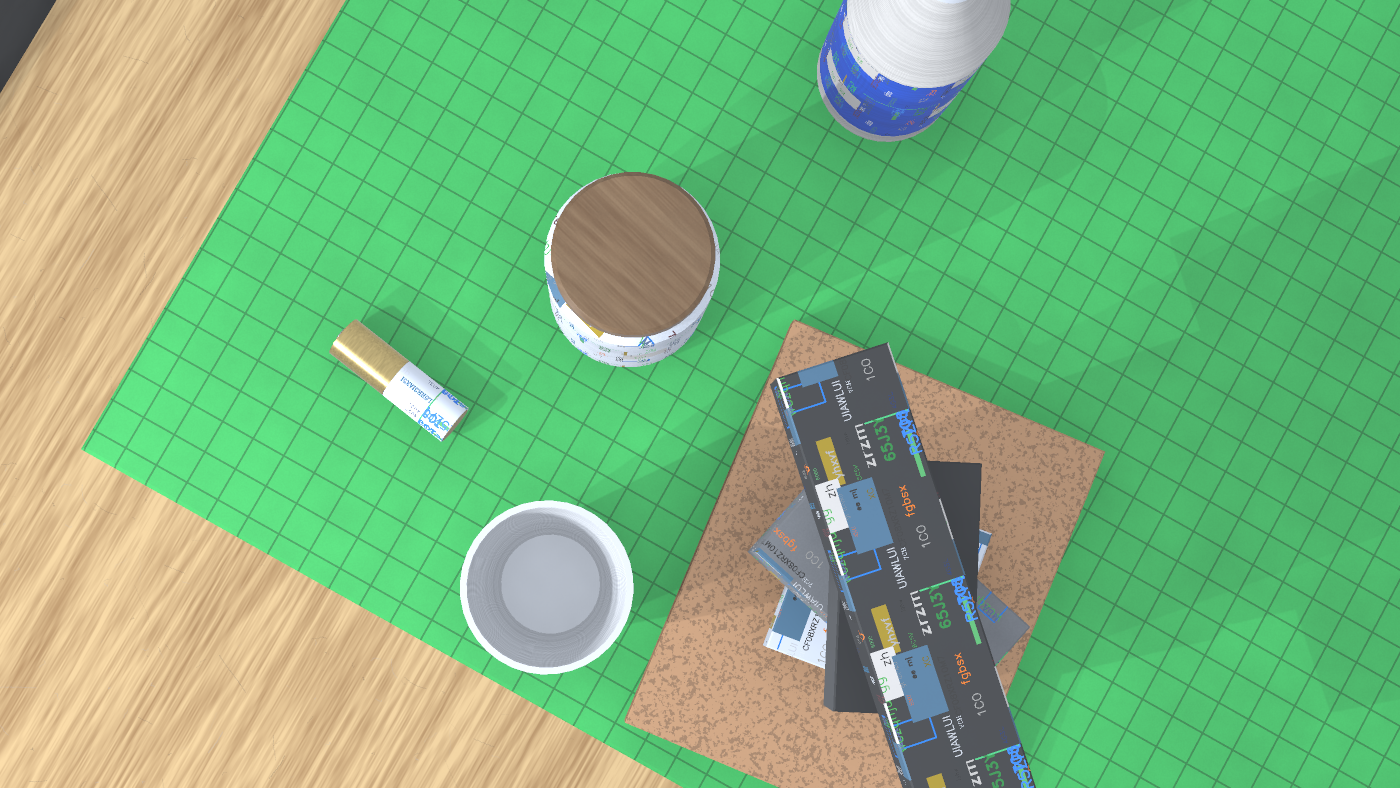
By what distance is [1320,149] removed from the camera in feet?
3.592

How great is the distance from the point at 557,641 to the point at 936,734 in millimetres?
216

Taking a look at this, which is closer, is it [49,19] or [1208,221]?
[1208,221]

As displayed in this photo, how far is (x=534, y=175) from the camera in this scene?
1074mm

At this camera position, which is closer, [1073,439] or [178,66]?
[1073,439]

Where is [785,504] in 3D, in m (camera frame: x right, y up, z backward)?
(0.041, -0.053, -1.047)

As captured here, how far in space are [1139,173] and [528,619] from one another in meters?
0.377

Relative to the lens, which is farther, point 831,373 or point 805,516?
point 805,516

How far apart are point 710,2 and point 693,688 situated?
0.340m

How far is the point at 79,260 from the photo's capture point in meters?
1.687

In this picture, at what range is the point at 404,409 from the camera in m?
1.047

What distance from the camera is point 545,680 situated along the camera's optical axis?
3.465 ft

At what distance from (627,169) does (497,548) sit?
0.203m

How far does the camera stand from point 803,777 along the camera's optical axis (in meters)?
1.038

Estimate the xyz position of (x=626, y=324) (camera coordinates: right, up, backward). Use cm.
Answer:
(-3.2, 3.0, -93.4)

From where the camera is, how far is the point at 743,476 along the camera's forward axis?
1047 millimetres

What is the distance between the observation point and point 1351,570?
3.544 ft
